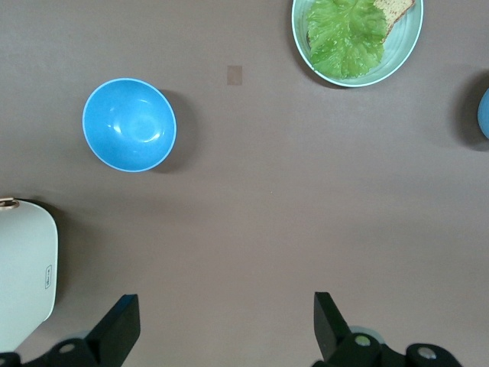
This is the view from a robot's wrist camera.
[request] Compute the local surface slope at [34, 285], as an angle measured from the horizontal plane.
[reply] Approx. 88 deg.
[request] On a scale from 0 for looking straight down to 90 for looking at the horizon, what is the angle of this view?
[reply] Approx. 13 deg.
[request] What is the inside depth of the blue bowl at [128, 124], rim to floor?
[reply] Approx. 1.8 in.
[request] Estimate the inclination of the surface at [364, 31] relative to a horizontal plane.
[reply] Approx. 35 deg.
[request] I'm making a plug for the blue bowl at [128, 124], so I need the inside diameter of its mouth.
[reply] Approx. 4.9 in.
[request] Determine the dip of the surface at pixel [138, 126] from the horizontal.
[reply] Approx. 1 deg.
